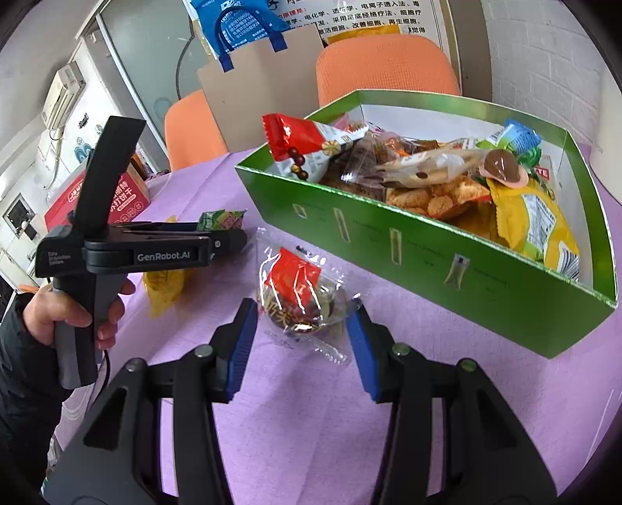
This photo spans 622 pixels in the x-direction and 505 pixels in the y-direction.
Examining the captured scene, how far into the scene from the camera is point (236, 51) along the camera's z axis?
0.528 metres

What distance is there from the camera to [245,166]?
200 millimetres

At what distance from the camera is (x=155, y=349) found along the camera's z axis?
17.3 centimetres

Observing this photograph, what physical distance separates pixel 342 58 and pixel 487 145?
0.464 metres

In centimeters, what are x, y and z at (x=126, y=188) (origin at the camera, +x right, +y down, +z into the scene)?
(-33.2, -10.8, 36.0)

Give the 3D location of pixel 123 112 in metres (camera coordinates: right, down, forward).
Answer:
(-1.159, -0.871, 1.072)

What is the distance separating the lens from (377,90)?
24.5 centimetres

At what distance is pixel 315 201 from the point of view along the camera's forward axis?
0.470 ft

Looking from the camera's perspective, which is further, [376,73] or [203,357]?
[376,73]

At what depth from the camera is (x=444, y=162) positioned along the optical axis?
0.332 feet

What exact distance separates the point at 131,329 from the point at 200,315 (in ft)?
0.331

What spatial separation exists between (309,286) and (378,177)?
7.8 cm

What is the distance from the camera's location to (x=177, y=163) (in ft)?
3.060

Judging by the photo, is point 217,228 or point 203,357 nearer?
point 203,357

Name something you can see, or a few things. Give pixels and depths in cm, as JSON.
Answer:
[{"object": "red label", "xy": [299, 295], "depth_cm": 10.7}]

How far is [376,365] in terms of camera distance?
0.068m

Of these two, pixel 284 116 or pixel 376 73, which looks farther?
pixel 376 73

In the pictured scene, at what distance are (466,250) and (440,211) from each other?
0.045m
